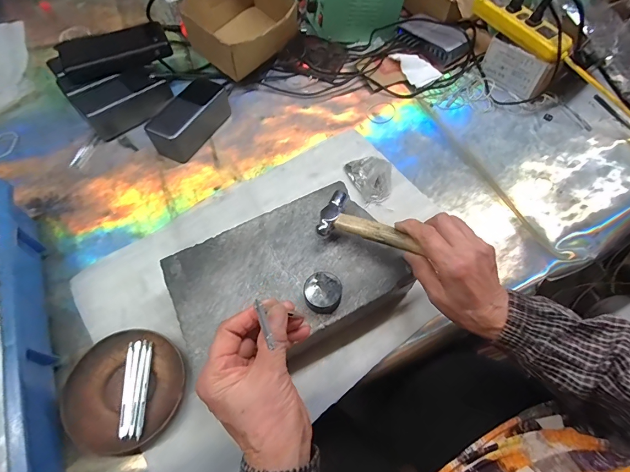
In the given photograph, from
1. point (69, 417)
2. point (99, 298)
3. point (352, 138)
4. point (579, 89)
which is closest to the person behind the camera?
point (69, 417)

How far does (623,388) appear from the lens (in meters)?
0.278

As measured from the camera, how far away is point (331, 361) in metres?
0.382

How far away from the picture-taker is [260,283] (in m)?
0.371

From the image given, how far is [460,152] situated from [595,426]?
38.5cm

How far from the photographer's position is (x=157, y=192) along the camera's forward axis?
50.2 centimetres

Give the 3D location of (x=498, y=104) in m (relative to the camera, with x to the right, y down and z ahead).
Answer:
(0.324, -0.230, 0.595)

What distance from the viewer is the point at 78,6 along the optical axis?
2.478ft

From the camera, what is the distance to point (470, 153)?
53.7 centimetres

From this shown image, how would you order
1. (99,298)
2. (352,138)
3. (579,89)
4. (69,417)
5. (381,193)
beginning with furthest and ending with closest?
(579,89) > (352,138) > (381,193) > (99,298) > (69,417)

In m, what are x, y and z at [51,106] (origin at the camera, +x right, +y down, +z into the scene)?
(-0.431, -0.213, 0.609)

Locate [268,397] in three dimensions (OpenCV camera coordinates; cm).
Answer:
(-3.0, 11.0, 23.8)

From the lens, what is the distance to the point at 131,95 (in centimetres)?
55.1

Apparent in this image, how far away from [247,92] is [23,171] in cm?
35.1

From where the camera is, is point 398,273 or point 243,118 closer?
point 398,273

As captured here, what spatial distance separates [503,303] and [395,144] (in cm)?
31.2

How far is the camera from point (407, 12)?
0.721 meters

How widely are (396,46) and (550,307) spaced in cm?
54.7

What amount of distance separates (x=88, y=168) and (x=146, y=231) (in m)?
0.154

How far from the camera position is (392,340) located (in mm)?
398

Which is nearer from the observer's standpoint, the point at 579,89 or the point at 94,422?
the point at 94,422

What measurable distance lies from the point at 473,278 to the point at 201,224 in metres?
0.336
